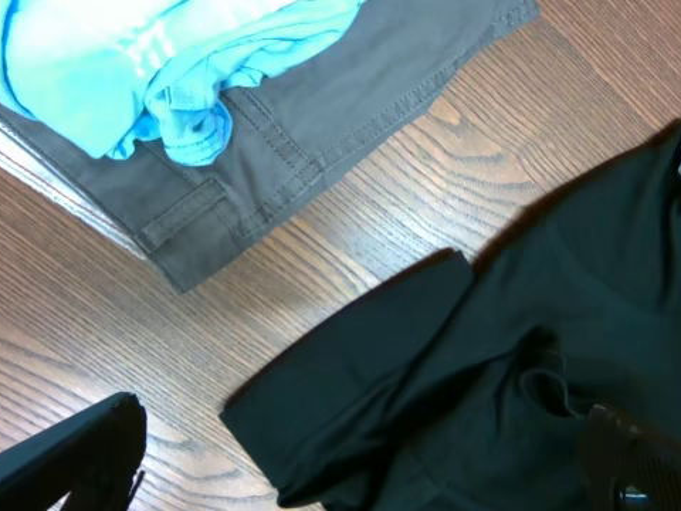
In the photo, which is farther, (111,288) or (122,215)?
(111,288)

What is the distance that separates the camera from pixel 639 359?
34.1 cm

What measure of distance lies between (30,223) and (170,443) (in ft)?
0.54

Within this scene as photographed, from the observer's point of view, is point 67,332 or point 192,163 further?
point 67,332

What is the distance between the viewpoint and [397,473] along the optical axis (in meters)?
0.28

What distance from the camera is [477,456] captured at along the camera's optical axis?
0.32m

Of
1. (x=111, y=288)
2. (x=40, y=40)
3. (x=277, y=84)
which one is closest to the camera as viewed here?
(x=40, y=40)

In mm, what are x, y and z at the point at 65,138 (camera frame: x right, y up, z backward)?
(-132, 57, -229)

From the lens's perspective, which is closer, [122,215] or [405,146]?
[122,215]

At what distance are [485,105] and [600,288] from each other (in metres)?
0.16

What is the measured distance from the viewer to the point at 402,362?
0.31 m

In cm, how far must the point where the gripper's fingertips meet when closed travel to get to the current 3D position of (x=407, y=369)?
22.6

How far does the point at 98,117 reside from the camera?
21.8cm

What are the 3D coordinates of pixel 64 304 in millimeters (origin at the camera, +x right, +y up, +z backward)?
(-170, -30, -293)

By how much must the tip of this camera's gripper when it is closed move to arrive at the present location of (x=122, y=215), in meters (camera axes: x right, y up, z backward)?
(-0.108, 0.053, -0.129)

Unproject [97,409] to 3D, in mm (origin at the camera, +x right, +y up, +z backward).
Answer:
(-43, -27, -84)

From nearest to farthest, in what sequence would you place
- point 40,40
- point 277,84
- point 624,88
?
point 40,40 < point 277,84 < point 624,88

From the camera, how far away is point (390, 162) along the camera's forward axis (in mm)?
305

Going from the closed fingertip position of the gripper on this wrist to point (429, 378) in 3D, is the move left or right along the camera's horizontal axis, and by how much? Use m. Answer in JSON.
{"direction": "right", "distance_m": 0.056}

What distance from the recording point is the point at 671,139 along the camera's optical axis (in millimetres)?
321

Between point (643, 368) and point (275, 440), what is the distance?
282 mm

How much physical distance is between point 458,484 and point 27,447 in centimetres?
32.3

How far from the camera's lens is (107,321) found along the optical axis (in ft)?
0.97

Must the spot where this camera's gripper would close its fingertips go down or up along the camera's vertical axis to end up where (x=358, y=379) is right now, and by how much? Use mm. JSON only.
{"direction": "down", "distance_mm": 50}

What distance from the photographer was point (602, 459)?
8.4 cm

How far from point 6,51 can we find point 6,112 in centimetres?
3.7
